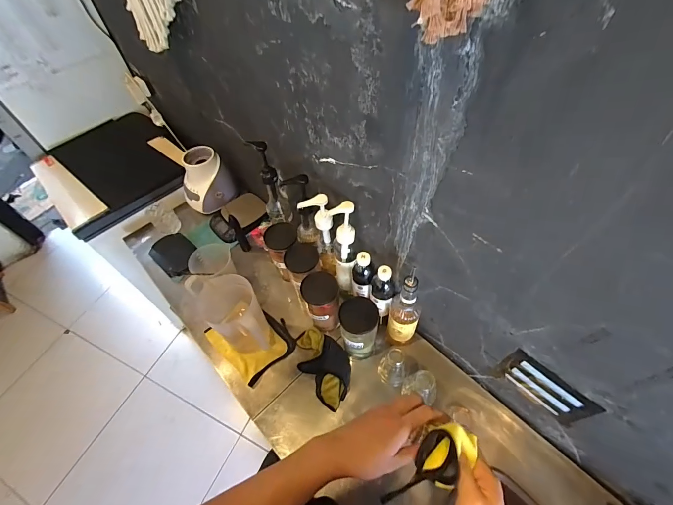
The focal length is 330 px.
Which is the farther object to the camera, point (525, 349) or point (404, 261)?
point (404, 261)

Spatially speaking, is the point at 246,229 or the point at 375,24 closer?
the point at 375,24

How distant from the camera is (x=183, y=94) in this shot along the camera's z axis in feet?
3.54

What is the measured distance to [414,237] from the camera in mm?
643

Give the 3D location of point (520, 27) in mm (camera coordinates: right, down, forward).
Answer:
(175, -214, 310)

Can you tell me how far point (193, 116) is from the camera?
1.15 meters

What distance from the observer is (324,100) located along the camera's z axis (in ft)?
1.95

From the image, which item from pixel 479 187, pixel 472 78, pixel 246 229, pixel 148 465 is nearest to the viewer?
pixel 472 78

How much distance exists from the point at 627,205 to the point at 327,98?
463mm

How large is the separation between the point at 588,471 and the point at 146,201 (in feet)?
4.91

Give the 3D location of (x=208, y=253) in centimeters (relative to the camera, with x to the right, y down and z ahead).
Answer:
(-37.1, 0.4, 94.5)

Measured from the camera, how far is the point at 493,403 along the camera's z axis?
0.77 m

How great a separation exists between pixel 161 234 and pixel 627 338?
1218 mm

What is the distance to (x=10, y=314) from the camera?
178.4 centimetres

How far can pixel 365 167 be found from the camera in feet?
2.04

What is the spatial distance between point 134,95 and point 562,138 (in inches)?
60.68

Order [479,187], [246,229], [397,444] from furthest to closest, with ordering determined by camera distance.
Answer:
[246,229]
[479,187]
[397,444]

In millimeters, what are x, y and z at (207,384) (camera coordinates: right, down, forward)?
(-679, 694, 1710)

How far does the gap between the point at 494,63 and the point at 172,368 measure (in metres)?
1.82

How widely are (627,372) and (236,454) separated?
142.7 cm

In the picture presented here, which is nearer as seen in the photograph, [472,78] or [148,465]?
[472,78]

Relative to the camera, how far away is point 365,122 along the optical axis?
0.55 meters

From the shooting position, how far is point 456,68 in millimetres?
379
